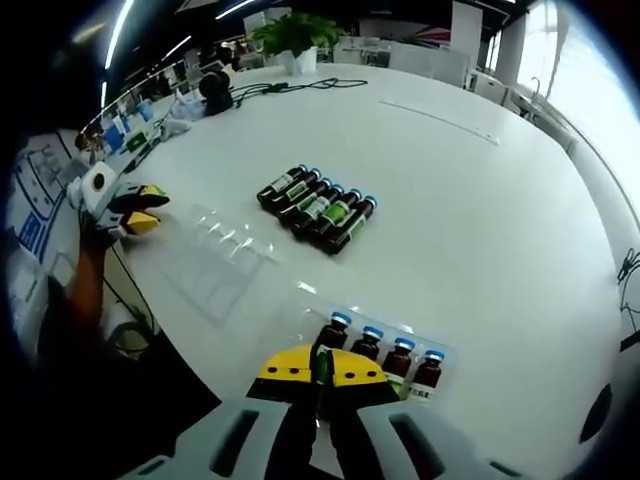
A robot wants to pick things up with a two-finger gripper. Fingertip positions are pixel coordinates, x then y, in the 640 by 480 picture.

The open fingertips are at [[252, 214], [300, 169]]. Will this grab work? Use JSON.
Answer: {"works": false, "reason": "slips"}

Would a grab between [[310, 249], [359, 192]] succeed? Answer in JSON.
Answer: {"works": true}

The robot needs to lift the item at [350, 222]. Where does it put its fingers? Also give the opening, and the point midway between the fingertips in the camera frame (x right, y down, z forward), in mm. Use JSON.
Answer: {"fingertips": [[289, 238], [347, 188]], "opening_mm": 88, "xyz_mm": [-9, -35, 212]}

